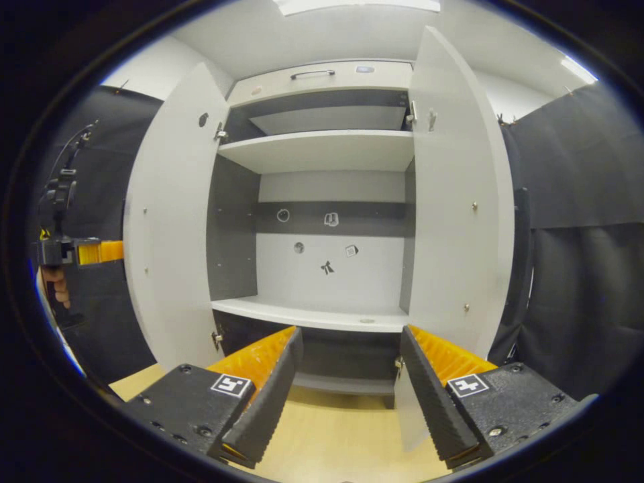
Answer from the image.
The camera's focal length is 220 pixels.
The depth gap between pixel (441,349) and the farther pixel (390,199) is 511 mm.
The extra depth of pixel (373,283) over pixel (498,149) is 545 mm.
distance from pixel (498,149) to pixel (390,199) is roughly 519 mm
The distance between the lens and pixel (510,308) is 708 mm.
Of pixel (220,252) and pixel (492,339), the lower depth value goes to pixel (492,339).
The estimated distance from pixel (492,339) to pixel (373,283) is 547 mm.
